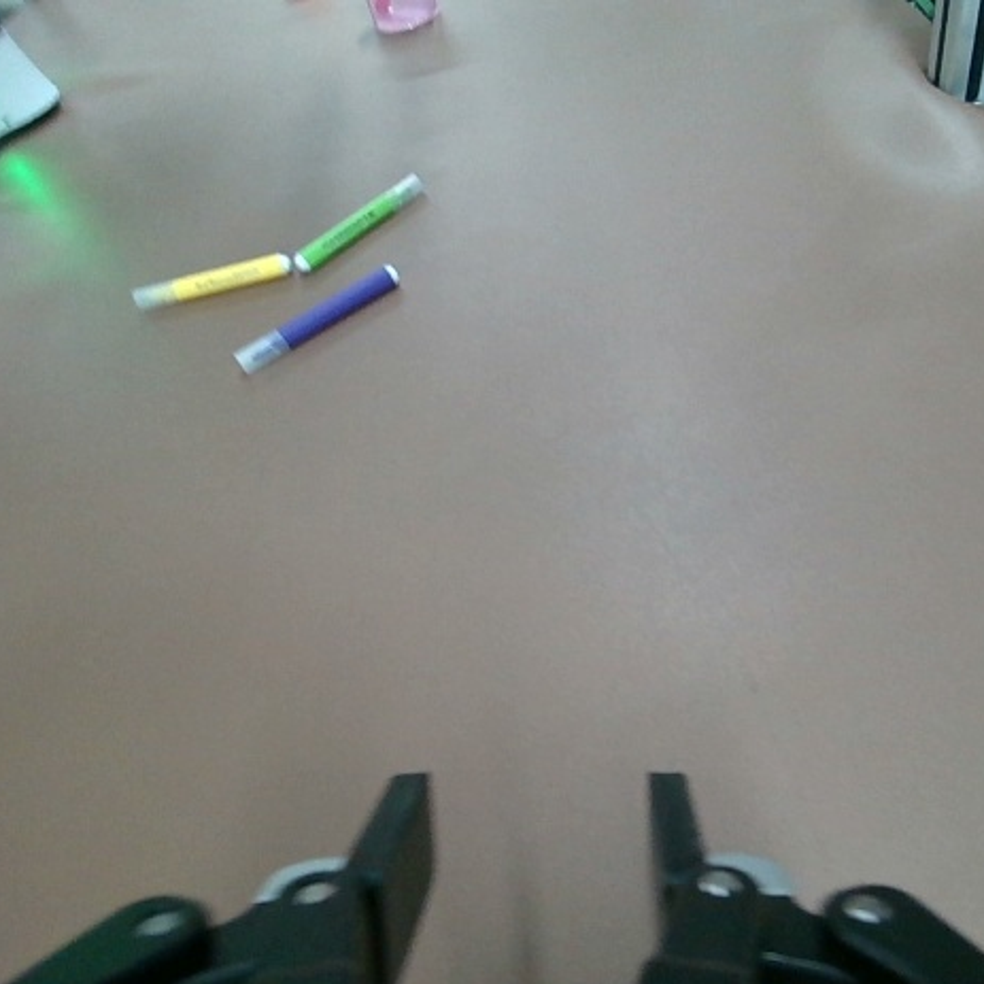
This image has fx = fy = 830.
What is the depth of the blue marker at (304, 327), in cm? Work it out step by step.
Physical size ~ 12.8 cm
Endpoints: (241, 364), (396, 274)
Size in the image = sqrt((396 - 241)**2 + (364 - 274)**2) = 179 px
Depth = focal length * physical size / size in the image = 830 * 12.8 / 179 = 59.4 cm
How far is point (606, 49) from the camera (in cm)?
82.5
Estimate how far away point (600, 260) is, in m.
0.588
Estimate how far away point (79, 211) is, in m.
0.809
